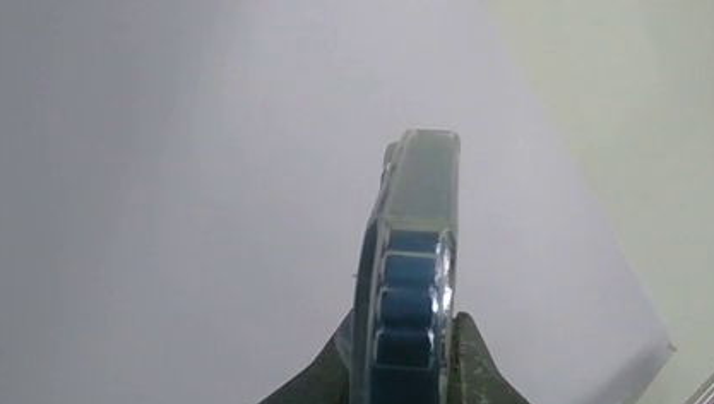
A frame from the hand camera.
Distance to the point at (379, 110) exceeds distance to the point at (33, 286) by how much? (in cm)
The point at (379, 110) is 11.7 cm farther back.
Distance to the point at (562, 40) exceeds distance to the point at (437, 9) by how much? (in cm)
The point at (562, 40) is 12.9 cm farther back.
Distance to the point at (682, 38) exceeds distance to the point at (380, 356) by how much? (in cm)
The point at (682, 38) is 97.9 cm farther back.
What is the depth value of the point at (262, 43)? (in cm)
I'd estimate 78.9 cm.
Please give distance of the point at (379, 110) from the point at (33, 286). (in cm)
Somewhere around 38.3 cm.
